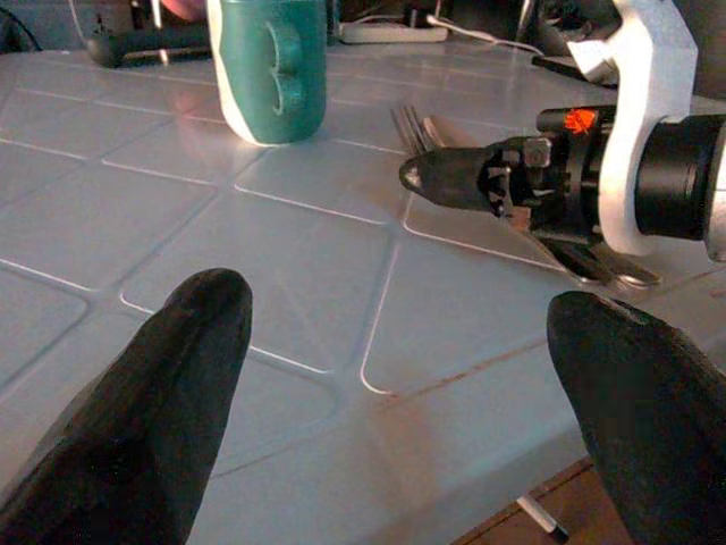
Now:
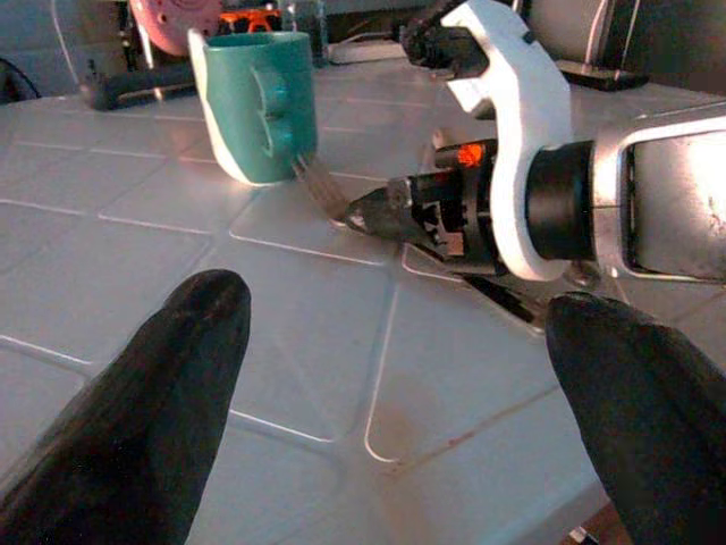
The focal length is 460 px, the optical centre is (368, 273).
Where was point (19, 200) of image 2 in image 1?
[22, 141]
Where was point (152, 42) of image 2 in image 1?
[162, 3]
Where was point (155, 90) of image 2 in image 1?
[162, 52]
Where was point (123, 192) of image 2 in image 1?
[127, 142]
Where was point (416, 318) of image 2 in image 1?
[416, 272]
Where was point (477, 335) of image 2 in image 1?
[474, 290]
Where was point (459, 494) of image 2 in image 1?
[451, 425]
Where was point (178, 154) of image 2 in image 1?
[184, 113]
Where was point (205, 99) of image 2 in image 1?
[218, 51]
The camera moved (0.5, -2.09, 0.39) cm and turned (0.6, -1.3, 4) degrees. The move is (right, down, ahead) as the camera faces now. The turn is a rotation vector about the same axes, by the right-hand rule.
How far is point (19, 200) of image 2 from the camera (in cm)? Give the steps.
In image 1: (22, 141)
Lens distortion: small
Corrected for the turn = (22, 141) rotated by (-0.6, 1.3, -4) degrees = (31, 172)
Parallax in y = 172 - 200 = -28 px
Pixels from centre = 172 - 273 = -101 px
Depth = (focal length * move down - pixels from centre * move ahead) / parallax = (460 * (-2.09) - (-101) * 0.39) / (-28) = (-961.4 - (-39.39)) / (-28) = -922.01 / (-28) = 32.9 cm
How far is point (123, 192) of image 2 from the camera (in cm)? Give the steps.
In image 1: (127, 142)
Lens distortion: small
Corrected for the turn = (127, 142) rotated by (-0.6, 1.3, -4) degrees = (133, 165)
Parallax in y = 165 - 192 = -27 px
Pixels from centre = 165 - 273 = -108 px
Depth = (focal length * move down - pixels from centre * move ahead) / parallax = (460 * (-2.09) - (-108) * 0.39) / (-27) = (-961.4 - (-42.12)) / (-27) = -919.28 / (-27) = 34.0 cm
